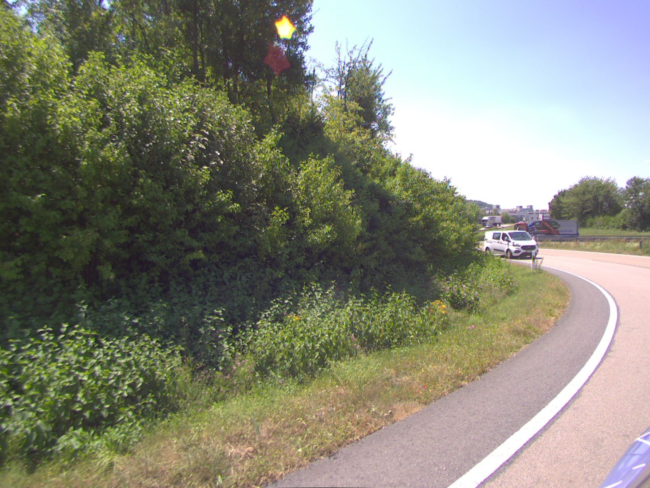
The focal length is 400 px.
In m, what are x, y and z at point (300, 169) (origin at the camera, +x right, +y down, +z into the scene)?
(-0.53, -1.56, 8.80)

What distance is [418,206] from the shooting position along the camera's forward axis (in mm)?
12199

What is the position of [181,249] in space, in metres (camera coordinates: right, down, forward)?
(-2.55, 0.09, 7.19)

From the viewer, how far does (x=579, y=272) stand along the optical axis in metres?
18.0

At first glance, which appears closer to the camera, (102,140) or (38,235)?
(38,235)

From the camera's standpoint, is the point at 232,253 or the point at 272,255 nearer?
the point at 232,253

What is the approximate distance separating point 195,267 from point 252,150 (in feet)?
9.96

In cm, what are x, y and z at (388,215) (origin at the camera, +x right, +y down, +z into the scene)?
(184, -80, 1171)

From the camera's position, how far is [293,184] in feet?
28.8

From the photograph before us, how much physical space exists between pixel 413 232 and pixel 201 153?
7.27m

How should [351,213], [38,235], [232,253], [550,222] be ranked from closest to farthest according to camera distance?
1. [38,235]
2. [232,253]
3. [351,213]
4. [550,222]

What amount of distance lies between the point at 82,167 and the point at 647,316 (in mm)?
10203

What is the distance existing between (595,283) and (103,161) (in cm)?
1529

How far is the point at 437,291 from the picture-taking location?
10053 millimetres

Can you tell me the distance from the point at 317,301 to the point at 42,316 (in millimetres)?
4145

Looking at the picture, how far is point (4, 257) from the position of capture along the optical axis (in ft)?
16.8

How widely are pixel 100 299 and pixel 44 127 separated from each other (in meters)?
2.33

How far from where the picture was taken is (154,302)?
5.61 meters

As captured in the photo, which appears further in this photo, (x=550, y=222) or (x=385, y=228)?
(x=550, y=222)

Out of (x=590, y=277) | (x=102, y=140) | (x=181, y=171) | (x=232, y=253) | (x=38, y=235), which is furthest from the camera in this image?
(x=590, y=277)

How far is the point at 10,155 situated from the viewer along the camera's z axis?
199 inches

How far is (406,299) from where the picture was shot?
8772 millimetres

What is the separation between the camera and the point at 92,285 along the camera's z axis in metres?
5.66
